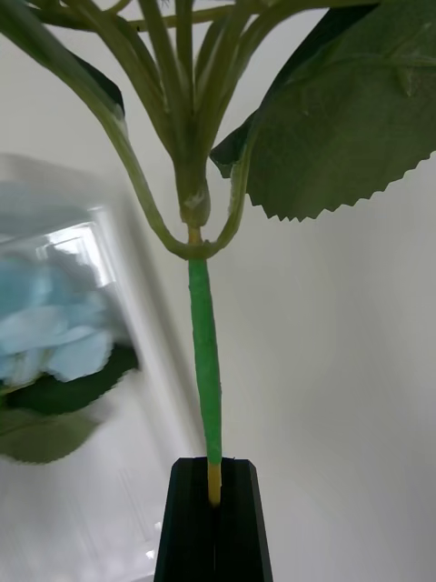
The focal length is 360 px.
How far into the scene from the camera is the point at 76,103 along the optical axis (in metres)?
0.280

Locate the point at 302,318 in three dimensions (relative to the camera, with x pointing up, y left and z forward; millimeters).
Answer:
(-24, -75, 312)

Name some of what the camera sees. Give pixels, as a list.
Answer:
- blue flower [204, 365]

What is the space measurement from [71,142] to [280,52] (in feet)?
0.601

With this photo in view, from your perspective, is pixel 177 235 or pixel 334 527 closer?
pixel 177 235

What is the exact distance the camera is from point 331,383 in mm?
320

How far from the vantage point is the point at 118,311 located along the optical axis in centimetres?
29.5

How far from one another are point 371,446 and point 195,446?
0.536ft

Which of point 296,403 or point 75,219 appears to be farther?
point 296,403

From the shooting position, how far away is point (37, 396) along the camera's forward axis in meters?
0.241

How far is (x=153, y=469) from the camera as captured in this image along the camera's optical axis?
308mm

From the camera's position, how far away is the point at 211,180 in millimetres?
293

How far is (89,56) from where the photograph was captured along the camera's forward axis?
277 millimetres

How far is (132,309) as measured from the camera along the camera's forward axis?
298 millimetres

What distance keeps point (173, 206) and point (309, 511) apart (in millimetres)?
307

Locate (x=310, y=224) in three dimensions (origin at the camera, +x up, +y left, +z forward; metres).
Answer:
(0.057, -0.080, 0.303)

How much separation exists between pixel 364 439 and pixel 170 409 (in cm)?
18.3
